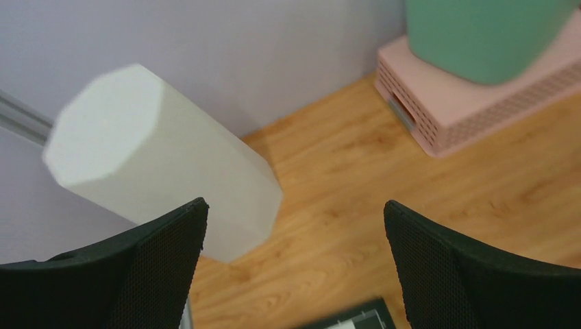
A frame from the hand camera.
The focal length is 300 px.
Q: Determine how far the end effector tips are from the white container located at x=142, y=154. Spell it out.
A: Twenty-one centimetres.
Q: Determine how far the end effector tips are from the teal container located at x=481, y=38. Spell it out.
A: Thirty-six centimetres.
